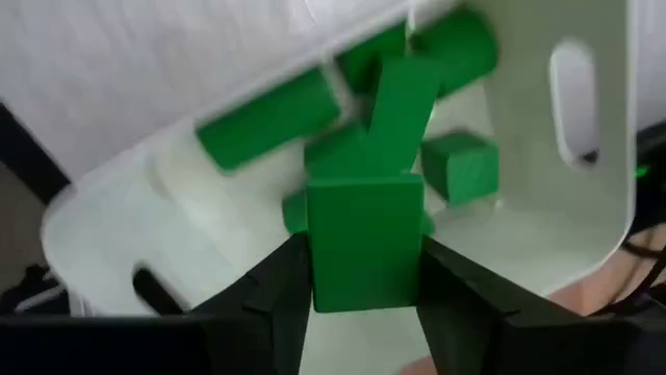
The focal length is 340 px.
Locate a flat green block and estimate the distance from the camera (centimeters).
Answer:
(363, 242), 9.0 centimeters

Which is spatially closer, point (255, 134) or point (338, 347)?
point (255, 134)

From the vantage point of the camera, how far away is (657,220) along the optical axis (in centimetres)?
24.4

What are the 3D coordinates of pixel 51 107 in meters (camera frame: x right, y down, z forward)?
(-0.129, -0.037, 0.154)

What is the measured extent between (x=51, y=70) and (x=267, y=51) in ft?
0.312

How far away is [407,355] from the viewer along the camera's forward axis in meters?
0.172

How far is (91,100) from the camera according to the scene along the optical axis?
0.156 meters

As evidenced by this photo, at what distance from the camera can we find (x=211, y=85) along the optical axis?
16.4 cm

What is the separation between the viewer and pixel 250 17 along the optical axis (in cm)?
15.4

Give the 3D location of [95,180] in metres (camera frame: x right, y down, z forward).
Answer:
(-0.121, -0.004, 0.172)

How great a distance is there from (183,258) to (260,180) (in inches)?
2.62

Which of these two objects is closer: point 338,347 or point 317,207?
point 317,207

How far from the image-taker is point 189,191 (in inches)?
7.24

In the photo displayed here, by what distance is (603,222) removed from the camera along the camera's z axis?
0.509ft

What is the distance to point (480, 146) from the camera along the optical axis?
17.2 cm

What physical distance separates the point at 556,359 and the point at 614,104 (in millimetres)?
121

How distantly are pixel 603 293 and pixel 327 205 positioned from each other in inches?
12.97

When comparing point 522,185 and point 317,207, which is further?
point 522,185
